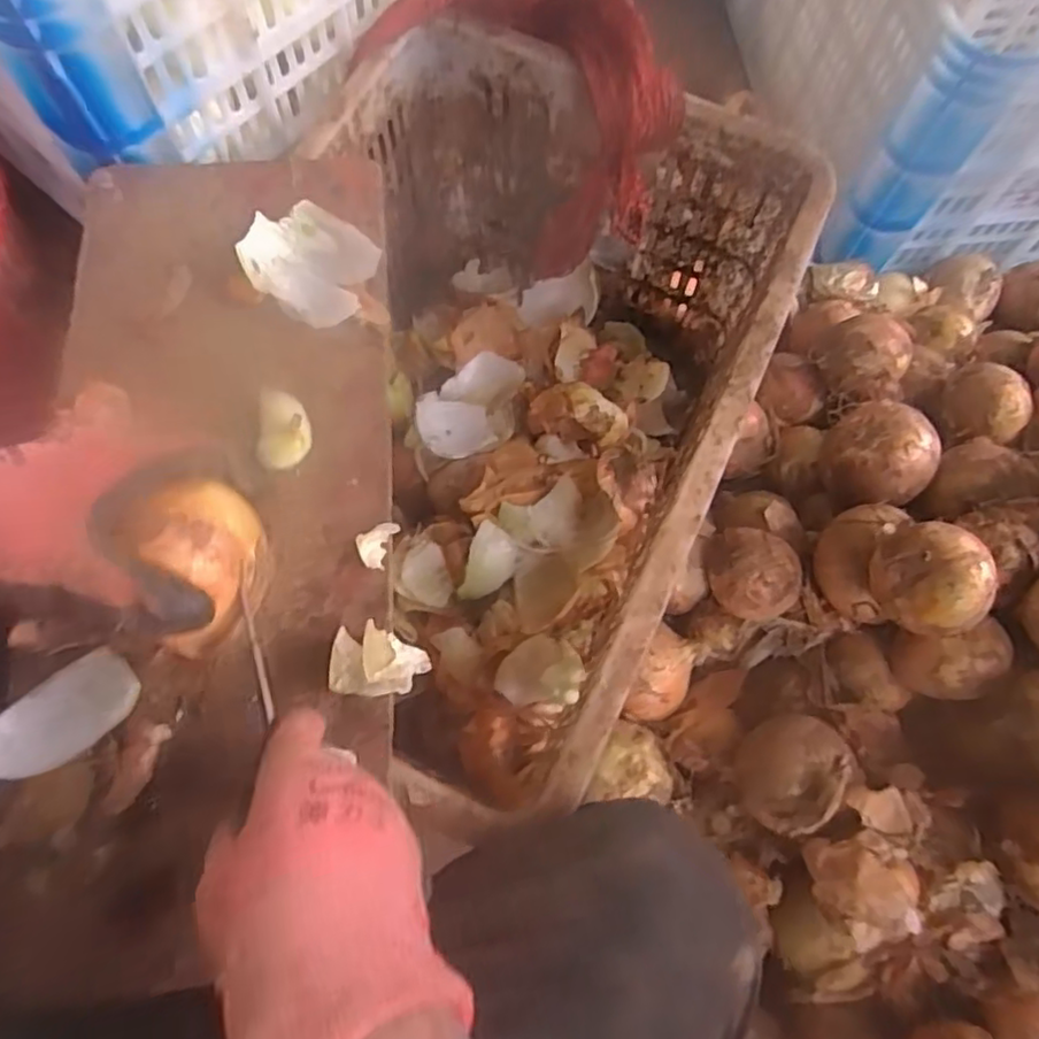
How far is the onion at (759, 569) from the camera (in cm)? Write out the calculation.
Edge pixels: (706, 575), (802, 575)
Actual size ~ 8.3 cm
Apparent size = 802 - 706 = 96 px
Focal length ~ 720 px
Depth = focal length * actual size / apparent size = 720 * 8.3 / 96 = 62.3 cm
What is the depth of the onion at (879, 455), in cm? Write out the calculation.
Edge pixels: (818, 455), (941, 454)
Actual size ~ 10.9 cm
Apparent size = sqrt((941 - 818)**2 + (455 - 454)**2) = 123 px
Depth = focal length * actual size / apparent size = 720 * 10.9 / 123 = 63.8 cm
